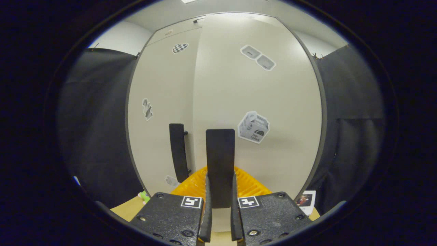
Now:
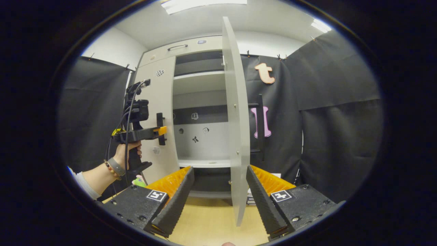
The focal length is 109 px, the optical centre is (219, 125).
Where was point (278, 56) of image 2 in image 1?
[314, 54]
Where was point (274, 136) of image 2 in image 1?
hidden
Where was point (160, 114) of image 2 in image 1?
[180, 127]
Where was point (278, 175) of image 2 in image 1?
[313, 194]
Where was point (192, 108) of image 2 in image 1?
hidden
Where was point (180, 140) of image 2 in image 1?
hidden
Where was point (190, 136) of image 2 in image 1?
hidden
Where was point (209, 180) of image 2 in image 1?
hidden
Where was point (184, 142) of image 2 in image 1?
hidden
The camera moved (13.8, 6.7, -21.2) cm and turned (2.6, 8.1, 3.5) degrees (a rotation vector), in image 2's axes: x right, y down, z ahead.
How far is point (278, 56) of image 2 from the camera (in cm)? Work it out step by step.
Match in image 1: (314, 54)
Lens distortion: too large to triangulate
Depth by eye ≈ 91.7 cm
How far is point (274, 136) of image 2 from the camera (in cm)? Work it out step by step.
Match in image 1: hidden, so can't triangulate
Depth by eye ≈ 91.8 cm
